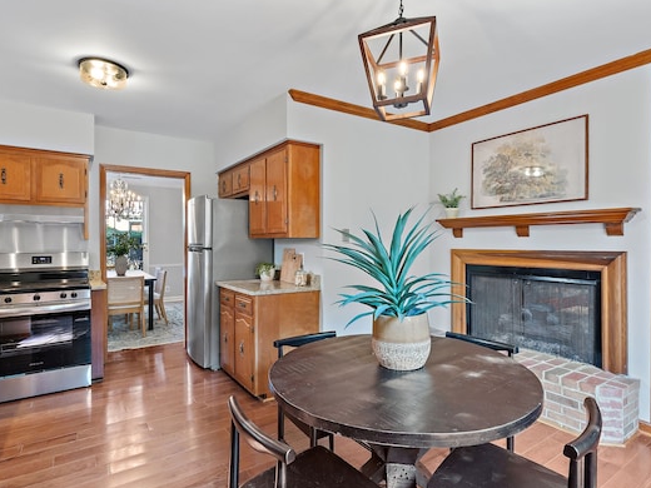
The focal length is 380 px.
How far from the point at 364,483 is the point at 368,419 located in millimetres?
321

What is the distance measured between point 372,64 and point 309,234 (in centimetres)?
197

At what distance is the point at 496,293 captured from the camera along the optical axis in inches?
145

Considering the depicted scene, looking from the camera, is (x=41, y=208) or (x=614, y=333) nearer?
(x=614, y=333)

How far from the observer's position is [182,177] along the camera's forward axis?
4743 mm

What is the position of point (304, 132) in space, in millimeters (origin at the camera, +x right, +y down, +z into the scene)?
(-185, -980, 3363)

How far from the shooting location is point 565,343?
3.19 meters

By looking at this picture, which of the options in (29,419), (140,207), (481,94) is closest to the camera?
(29,419)

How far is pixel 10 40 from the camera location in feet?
7.99

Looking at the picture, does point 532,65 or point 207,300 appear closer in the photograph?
point 532,65

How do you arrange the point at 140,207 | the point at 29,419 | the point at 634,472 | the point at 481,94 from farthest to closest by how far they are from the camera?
the point at 140,207 → the point at 481,94 → the point at 29,419 → the point at 634,472

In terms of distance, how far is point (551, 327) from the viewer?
10.8 ft

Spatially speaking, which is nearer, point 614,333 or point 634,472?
point 634,472

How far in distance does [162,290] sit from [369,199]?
3.76m

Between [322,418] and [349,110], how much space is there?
9.88 ft

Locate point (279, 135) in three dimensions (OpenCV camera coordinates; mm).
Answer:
(-408, -955, 3384)

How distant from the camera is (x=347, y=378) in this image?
1.53m

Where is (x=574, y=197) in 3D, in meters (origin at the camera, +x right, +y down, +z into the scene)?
(1.98, -0.37, 3.11)

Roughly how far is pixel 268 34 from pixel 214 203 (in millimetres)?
1896

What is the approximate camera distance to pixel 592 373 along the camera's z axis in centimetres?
283

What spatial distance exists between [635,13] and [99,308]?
4.54 meters

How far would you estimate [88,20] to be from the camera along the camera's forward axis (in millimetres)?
2238

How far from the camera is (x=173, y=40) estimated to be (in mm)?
2480
